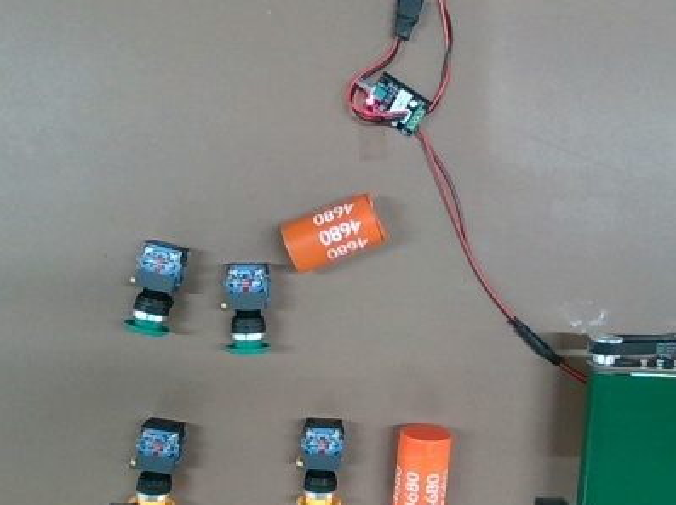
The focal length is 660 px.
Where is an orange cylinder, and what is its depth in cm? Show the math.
Location: (343, 228)
Edges: (288, 249), (374, 217)
Apparent span = √((374 − 288)² + (249 − 217)²) = 92 px
Real span ≈ 7.5 cm
Distance from the camera = focal length × real span ÷ apparent span = 660 × 7.5 ÷ 92 = 53.8 cm
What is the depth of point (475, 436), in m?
0.611
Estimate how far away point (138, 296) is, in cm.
55.7
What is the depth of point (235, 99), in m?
0.566
